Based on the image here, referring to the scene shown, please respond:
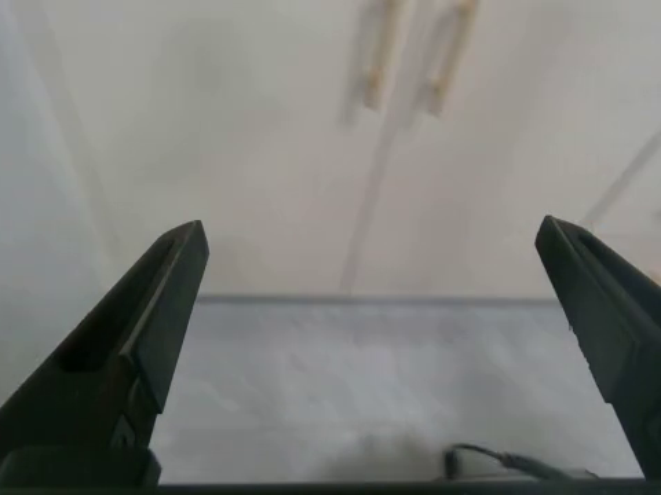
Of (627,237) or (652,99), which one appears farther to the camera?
(627,237)

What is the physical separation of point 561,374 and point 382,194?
639mm

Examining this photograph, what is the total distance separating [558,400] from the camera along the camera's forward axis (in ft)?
3.071

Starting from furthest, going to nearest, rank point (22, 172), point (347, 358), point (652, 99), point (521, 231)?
point (347, 358) > point (521, 231) > point (652, 99) > point (22, 172)

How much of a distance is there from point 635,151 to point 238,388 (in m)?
0.776

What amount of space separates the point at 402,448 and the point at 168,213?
58.4cm

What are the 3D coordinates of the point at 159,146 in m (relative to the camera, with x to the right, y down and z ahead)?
(-0.216, -0.127, 0.573)

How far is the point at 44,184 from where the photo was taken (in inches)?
21.62

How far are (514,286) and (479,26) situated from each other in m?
0.587

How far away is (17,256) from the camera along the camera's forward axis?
503 millimetres

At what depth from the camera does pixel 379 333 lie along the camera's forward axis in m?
0.970

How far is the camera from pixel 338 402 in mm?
862

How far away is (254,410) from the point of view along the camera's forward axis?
826 mm

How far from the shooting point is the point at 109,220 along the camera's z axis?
661mm

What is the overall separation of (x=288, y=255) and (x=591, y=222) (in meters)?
0.539

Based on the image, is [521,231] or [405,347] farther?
[405,347]

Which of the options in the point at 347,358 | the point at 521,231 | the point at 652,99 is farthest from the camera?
the point at 347,358

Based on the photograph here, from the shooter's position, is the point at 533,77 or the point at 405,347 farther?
the point at 405,347

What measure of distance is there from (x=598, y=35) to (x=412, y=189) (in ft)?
0.972

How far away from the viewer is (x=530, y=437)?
873mm

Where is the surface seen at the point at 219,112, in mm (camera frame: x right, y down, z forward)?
(-133, -163, 546)

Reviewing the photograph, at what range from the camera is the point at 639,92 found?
1.915 ft

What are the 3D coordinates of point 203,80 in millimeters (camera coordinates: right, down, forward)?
(-143, -188, 511)
